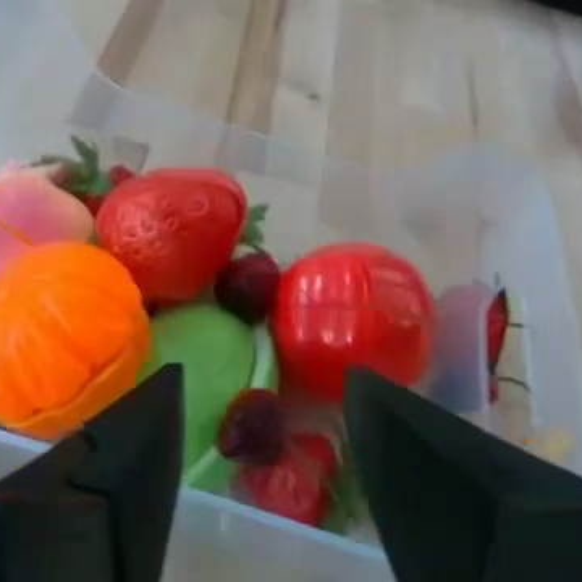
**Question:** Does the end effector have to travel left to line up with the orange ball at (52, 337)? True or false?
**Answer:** true

